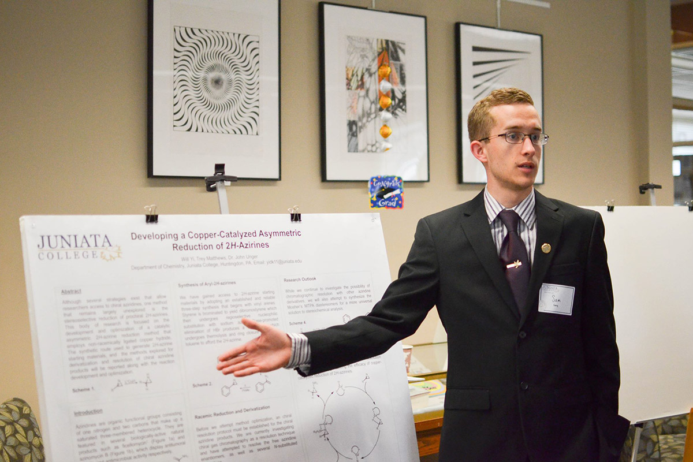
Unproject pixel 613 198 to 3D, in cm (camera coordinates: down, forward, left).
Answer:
(-21, 378, -175)

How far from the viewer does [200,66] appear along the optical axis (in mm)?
2578

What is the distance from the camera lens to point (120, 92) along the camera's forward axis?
2.46m

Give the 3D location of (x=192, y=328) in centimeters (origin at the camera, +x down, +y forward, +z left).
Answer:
(27, 159, 43)

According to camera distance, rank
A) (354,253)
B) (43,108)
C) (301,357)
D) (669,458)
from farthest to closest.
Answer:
(669,458) → (43,108) → (354,253) → (301,357)

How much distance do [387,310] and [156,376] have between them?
2.15 feet

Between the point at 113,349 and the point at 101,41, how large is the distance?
1508 mm

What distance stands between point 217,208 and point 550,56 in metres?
2.29

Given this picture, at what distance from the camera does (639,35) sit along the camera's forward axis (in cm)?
388

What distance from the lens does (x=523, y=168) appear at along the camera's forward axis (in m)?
1.65

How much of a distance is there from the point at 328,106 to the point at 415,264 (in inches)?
54.4

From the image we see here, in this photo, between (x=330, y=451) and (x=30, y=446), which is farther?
(x=30, y=446)

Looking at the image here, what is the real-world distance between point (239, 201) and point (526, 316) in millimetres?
1568

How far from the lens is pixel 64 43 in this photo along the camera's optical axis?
2.37 m

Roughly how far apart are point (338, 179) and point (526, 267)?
4.70 feet

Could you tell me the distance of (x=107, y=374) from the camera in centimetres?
147

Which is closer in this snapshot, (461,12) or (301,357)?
(301,357)

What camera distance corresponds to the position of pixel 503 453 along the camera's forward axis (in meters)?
1.54

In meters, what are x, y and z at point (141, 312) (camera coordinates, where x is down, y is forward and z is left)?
(0.22, 1.54, 0.55)

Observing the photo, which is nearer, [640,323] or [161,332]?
[161,332]

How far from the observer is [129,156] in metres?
2.47

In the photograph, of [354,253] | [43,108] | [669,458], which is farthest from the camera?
[669,458]

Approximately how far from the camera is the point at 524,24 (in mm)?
3480
